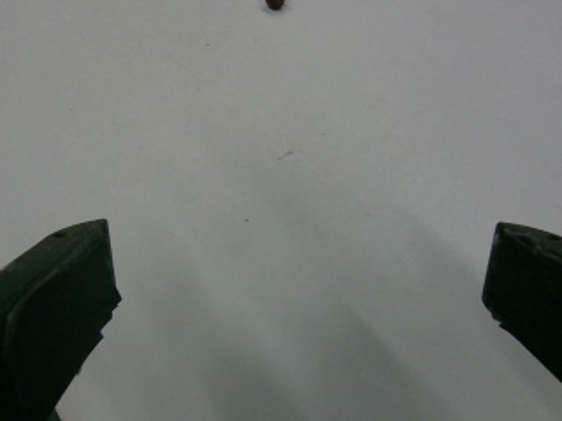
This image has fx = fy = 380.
What's the camera's distance to the spot at pixel column 237, row 149?
[A] 670mm
[B] 421mm
[C] 166mm
[D] 264mm
Answer: [C] 166mm
For this image, determine the depth of the spot at pixel column 417, row 95.
[A] 39mm
[B] 183mm
[C] 393mm
[D] 85mm
Answer: [B] 183mm
If you measured straight from the spot at pixel column 93, row 20 to the spot at pixel column 427, row 292 with a ruler, what would you get?
[A] 105mm
[B] 217mm
Answer: [B] 217mm
How far would I have to move to get from the spot at pixel column 39, row 178 to the spot at pixel column 237, row 149 in a straight line?
[A] 130mm
[B] 85mm
[C] 199mm
[D] 305mm
Answer: [B] 85mm
